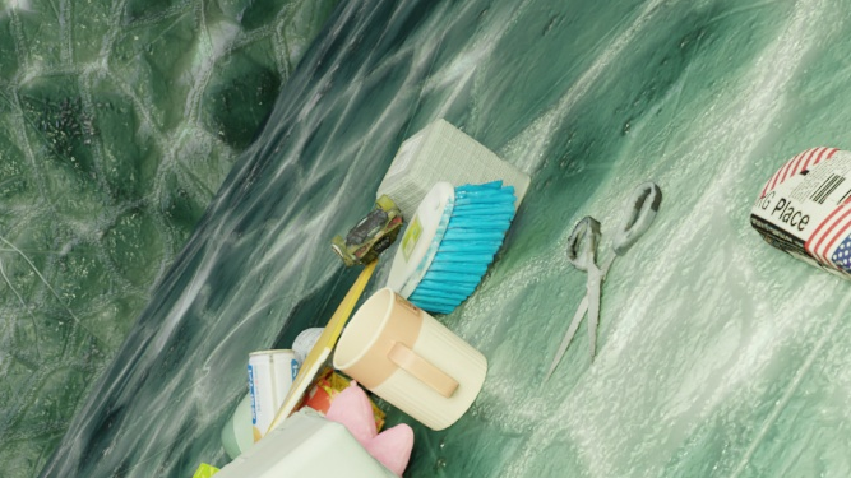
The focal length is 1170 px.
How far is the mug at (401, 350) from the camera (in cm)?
98.1
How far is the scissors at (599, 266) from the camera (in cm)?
89.9
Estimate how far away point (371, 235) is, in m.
1.110
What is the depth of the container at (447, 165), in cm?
116.3
